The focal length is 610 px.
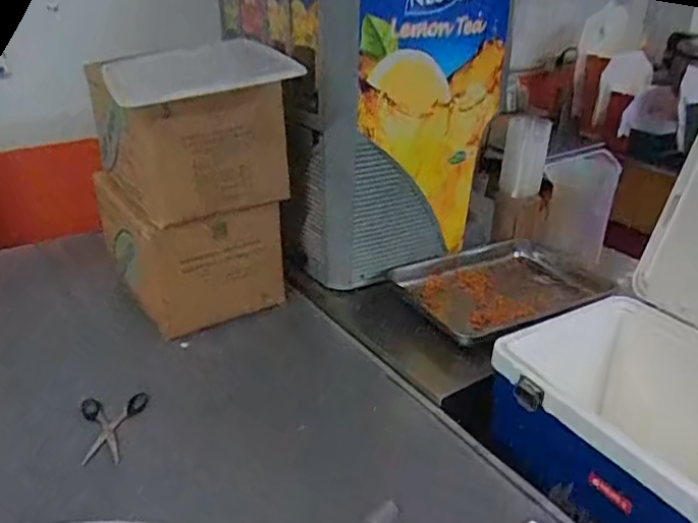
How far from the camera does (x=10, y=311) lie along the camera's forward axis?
1197mm

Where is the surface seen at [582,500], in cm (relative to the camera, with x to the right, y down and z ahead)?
(31.1, 31.9, 81.4)

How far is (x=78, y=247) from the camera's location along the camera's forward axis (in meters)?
1.463

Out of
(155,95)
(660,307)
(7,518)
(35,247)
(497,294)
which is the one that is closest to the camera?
(7,518)

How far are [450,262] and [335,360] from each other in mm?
405

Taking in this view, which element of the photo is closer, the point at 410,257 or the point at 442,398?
the point at 442,398

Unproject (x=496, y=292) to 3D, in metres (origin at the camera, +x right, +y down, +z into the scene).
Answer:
(0.291, 0.061, 1.202)

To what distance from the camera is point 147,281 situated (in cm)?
106.2

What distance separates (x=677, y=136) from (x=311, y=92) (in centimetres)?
192.2

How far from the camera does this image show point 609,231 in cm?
215.9

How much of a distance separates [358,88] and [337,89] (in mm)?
37

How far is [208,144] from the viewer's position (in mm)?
985

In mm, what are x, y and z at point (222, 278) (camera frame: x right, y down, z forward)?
(-231, 31, 1117)

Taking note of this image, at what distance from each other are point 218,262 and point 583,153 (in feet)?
3.783

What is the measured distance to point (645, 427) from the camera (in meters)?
1.055

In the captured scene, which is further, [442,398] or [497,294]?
[497,294]

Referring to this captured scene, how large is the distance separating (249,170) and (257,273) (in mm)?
217

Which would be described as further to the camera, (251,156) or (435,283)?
(435,283)

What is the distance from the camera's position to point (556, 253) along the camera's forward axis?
1.334 m

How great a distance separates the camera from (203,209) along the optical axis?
3.471 ft

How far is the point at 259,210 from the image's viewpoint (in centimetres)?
108.3

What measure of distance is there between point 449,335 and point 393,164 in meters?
0.332

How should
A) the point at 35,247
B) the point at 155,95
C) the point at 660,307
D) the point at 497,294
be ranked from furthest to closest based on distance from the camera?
1. the point at 35,247
2. the point at 497,294
3. the point at 660,307
4. the point at 155,95
